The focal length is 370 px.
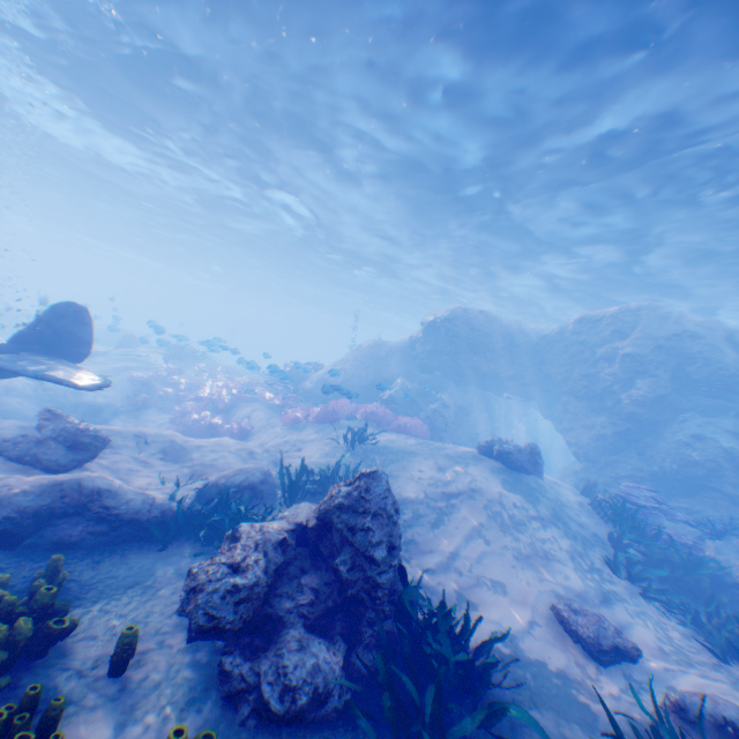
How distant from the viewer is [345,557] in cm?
479

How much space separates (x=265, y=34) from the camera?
35.8 feet

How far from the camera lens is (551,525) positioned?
9.05 m

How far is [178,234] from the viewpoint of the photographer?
3428 centimetres

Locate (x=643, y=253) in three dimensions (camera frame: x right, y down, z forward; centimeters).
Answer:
(1278, -541, 1722)

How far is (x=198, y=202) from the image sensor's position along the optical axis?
25234mm

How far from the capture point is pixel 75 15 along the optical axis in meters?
12.1

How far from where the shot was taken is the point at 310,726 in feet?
12.0

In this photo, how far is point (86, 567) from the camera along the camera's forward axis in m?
5.14

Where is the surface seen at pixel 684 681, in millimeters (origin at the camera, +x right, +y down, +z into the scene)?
(4554, 4520, 5348)

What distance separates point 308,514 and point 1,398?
51.2 feet

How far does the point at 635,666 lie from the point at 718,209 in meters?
15.2

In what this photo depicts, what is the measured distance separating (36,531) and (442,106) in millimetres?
14463

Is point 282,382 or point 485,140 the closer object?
point 485,140

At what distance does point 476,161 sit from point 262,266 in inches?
1102

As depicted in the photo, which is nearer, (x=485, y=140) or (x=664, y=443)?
(x=485, y=140)

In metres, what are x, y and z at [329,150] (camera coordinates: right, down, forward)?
(-1.69, -9.29, 15.68)

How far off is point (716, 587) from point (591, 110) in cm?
1291

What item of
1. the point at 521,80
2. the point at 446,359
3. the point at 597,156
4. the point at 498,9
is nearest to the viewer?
the point at 498,9

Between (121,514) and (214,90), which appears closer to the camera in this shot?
(121,514)

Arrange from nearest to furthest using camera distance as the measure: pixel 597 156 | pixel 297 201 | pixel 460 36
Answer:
1. pixel 460 36
2. pixel 597 156
3. pixel 297 201

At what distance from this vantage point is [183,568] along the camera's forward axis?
18.5 feet

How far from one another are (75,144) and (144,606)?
27.1 meters
